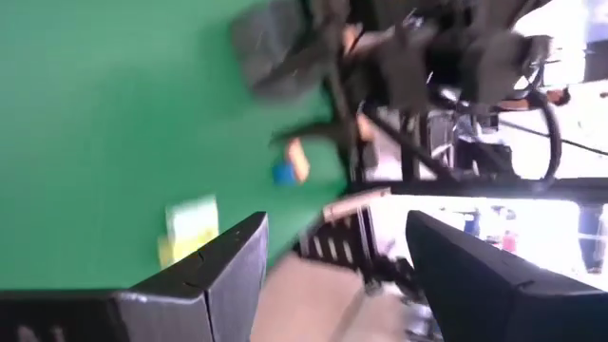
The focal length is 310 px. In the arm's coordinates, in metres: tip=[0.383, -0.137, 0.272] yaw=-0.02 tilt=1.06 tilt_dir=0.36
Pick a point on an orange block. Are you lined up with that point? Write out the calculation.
Orange block: at (298, 162)
Where the gripper would land, going straight down: (35, 194)
Error right in the image ≈ 0.364 m
Error up in the image ≈ 0.029 m
Image right, in the arm's axes = (cos(yaw), sin(yaw)) = (cos(-0.02), sin(-0.02)) = (1.000, -0.020)
Image up, in the arm's axes = (-sin(yaw), cos(yaw)) = (0.020, 1.000)
Move = error right × image right + error up × image up = 0.364 × (1.000, -0.020) + 0.029 × (0.020, 1.000) = (0.365, 0.022) m
Target = tip + move = (0.383, -0.137) + (0.365, 0.022) = (0.748, -0.115) m
Length of the move = √(0.365² + 0.022²) = 0.366 m
Lined up (within 0.02 m)? 0.366 ≥ 0.02, so no
